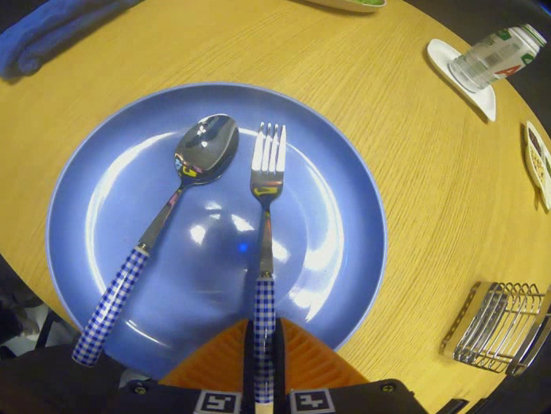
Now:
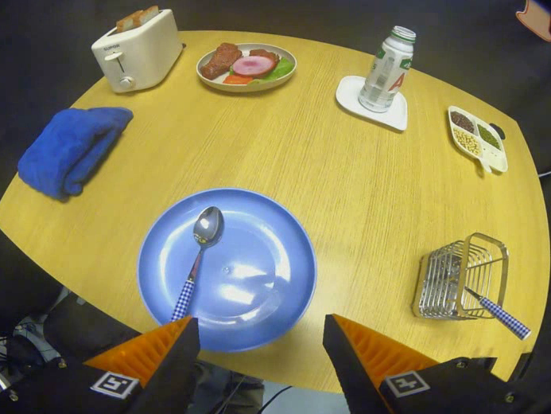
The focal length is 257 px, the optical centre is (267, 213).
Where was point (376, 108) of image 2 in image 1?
[468, 85]
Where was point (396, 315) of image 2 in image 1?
[425, 349]
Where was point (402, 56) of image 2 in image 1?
[527, 50]
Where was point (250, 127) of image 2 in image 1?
[313, 35]
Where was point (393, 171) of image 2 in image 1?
[475, 161]
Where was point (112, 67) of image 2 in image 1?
out of view
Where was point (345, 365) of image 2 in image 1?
on the gripper
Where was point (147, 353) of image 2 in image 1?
on the gripper
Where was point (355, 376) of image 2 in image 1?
on the gripper
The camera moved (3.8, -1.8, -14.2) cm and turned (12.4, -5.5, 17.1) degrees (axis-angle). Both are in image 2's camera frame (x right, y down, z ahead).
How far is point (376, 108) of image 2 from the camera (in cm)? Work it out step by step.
In image 1: (468, 85)
Lens distortion: too large to triangulate
Depth by eye ≈ 38.3 cm
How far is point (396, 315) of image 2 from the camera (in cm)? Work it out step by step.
In image 1: (425, 349)
Lens distortion: too large to triangulate
Depth by eye ≈ 25.7 cm
